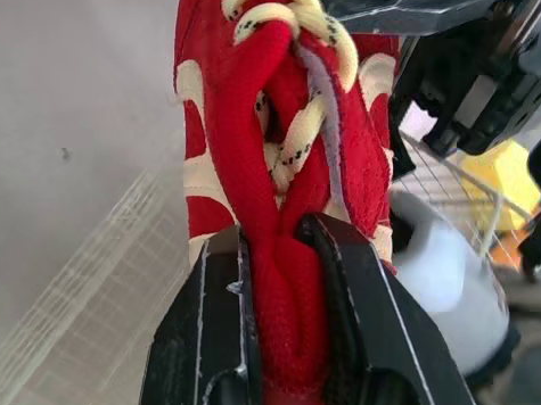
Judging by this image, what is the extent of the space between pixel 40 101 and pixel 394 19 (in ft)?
0.808

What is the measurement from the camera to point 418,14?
10.2 centimetres

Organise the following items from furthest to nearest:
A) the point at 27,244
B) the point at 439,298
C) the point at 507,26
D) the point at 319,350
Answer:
the point at 27,244
the point at 439,298
the point at 507,26
the point at 319,350

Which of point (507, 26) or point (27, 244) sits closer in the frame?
point (507, 26)

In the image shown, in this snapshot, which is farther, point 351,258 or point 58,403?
point 58,403

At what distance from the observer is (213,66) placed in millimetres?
92

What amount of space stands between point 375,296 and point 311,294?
0.036ft

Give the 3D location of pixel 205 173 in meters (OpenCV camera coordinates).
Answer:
(-0.014, -0.006, 0.097)

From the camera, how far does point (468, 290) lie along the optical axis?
0.191m

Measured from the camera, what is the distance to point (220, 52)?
3.65 inches

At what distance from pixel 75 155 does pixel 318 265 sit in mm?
254

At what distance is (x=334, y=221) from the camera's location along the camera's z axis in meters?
0.086

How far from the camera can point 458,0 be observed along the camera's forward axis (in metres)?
0.106

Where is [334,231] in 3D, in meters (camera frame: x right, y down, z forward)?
(0.011, 0.005, 0.082)

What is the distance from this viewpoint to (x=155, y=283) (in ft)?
1.054

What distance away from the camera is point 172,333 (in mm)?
63

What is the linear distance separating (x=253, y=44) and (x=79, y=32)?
0.253m

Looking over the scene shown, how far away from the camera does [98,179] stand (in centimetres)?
29.6

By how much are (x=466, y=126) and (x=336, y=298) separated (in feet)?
0.338

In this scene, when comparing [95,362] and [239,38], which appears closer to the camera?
[239,38]

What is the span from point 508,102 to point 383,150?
56 mm

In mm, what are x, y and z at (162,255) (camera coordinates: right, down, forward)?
(-80, 39, 324)

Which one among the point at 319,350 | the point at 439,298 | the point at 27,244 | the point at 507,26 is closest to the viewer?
the point at 319,350
